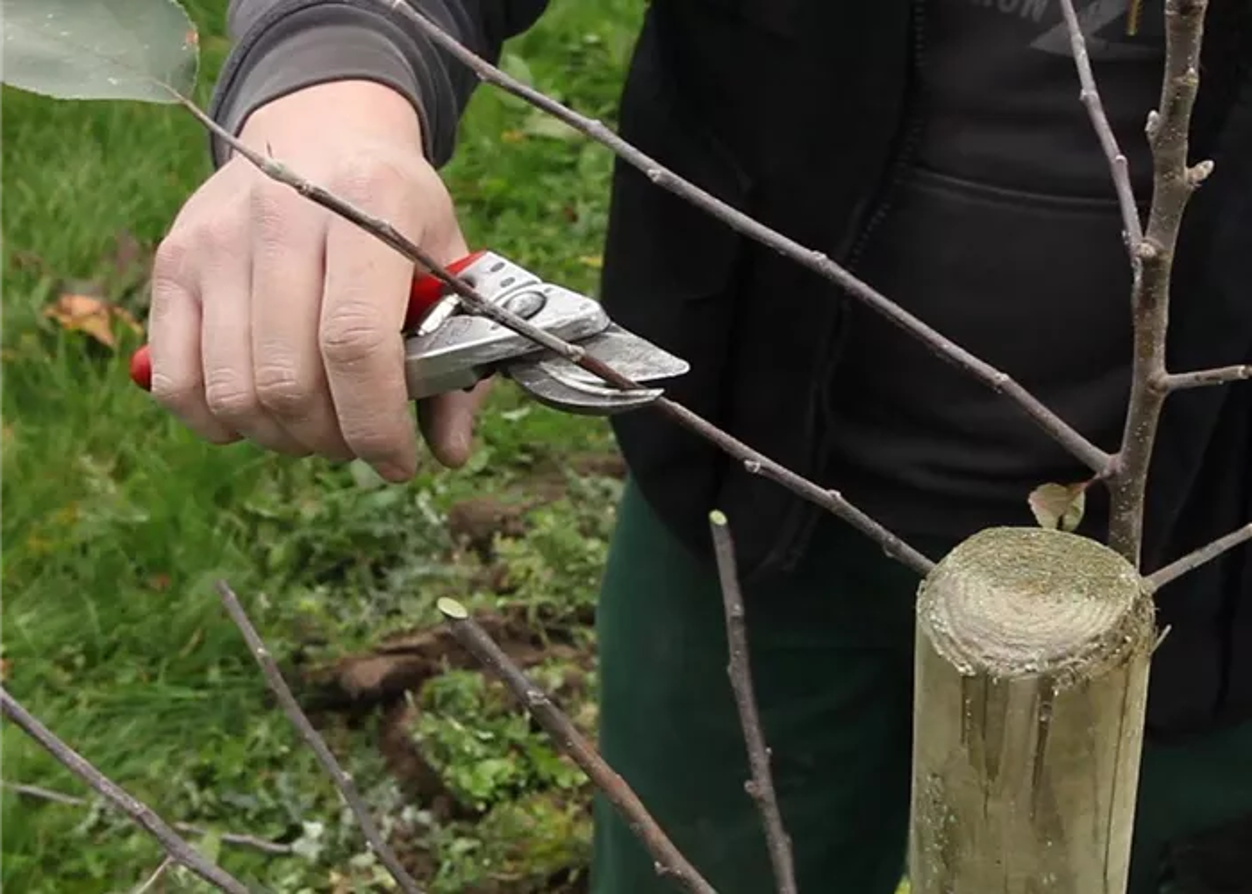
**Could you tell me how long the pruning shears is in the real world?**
That's around 7.7 inches.

